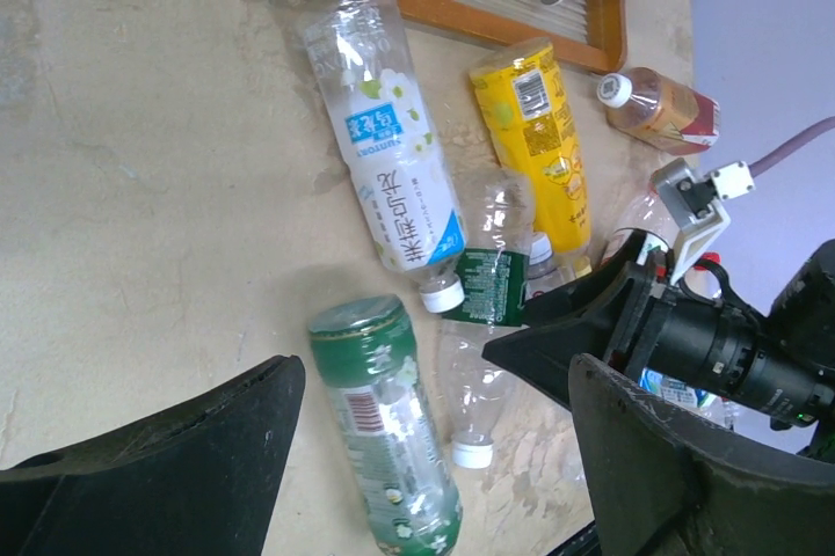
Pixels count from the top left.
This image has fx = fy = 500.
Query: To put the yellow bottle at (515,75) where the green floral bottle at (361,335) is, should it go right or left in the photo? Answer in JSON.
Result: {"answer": "left"}
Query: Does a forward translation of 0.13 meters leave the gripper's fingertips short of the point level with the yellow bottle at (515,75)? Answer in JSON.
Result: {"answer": true}
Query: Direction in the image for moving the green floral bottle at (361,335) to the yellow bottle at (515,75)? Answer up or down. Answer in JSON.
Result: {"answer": "up"}
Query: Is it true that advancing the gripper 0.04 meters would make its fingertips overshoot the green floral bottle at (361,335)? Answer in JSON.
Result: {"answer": false}
